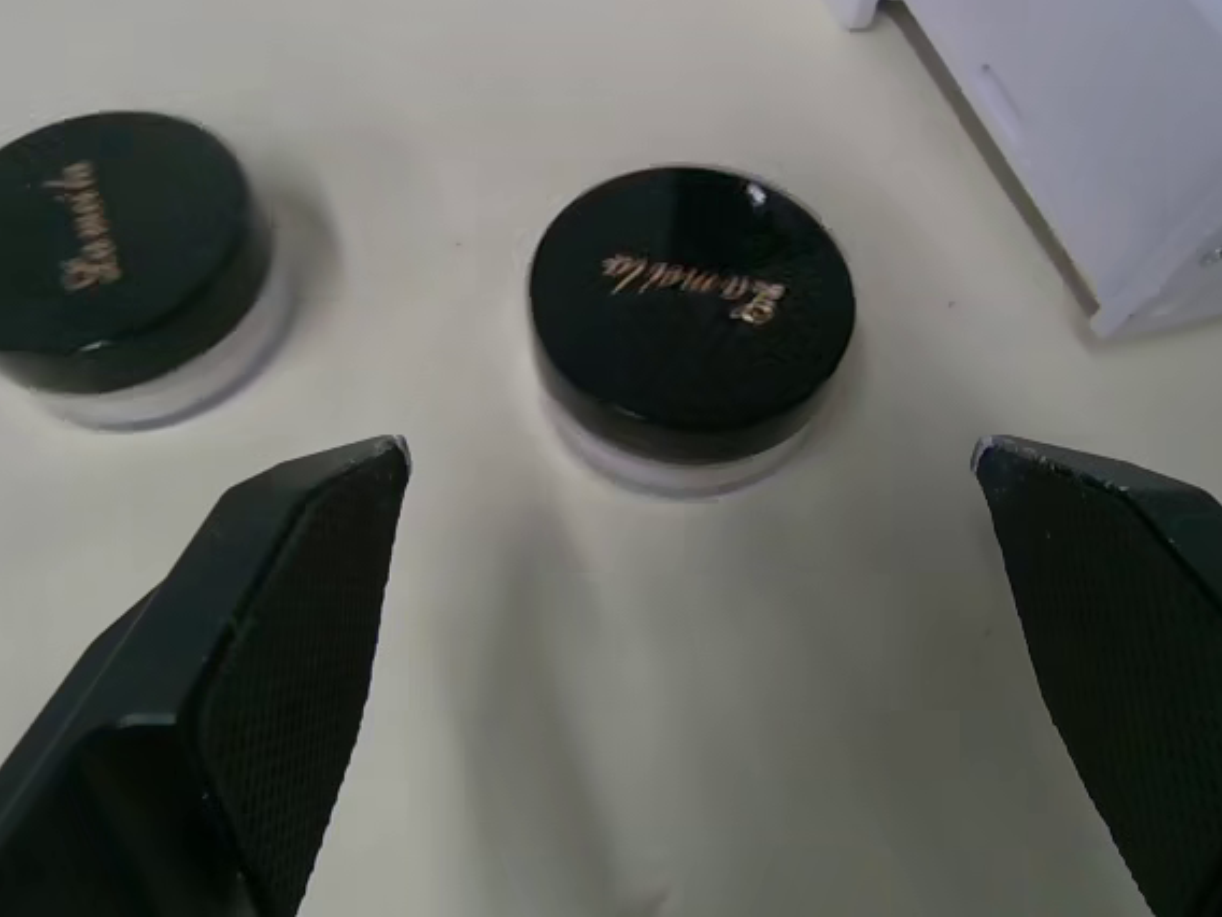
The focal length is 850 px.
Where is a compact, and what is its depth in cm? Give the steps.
Pixel: (689, 293)
Endpoints: (692, 168), (692, 496)
Size in pixels = 496 - 168 = 328 px
Actual size ≈ 5.5 cm
Distance = focal length × actual size / size in pixels = 850 × 5.5 / 328 = 14.3 cm
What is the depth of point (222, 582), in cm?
6.3
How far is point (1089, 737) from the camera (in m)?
0.077
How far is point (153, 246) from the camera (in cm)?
13.6
